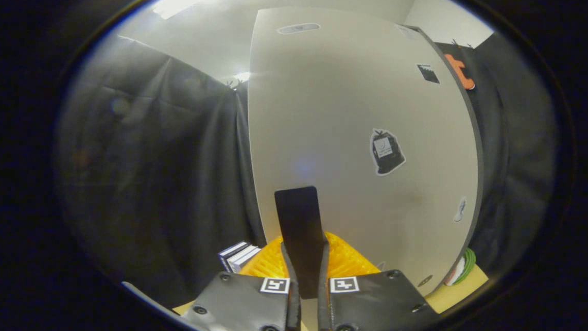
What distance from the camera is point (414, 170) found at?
0.456 feet

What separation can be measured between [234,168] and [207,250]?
1.875ft

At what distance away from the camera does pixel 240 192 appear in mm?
944

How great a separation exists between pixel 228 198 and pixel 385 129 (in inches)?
36.12

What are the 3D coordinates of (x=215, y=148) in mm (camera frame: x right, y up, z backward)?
(-452, 112, -897)

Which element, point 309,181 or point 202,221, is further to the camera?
point 202,221

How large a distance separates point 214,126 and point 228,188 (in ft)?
1.393

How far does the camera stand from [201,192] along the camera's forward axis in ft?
2.630

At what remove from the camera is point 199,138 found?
0.821m

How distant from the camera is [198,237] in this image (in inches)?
28.49

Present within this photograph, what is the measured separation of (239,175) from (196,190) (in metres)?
0.282

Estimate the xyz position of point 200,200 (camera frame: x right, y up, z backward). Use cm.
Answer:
(-50.7, -21.0, -78.8)

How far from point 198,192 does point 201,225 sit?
207 mm

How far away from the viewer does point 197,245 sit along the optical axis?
70.2 cm

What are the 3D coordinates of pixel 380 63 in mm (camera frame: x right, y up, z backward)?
(96, 137, -142)

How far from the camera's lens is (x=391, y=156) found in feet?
0.459

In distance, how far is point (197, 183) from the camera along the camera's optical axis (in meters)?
0.795

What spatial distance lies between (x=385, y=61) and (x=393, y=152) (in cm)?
13.0

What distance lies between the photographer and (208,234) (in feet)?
2.508
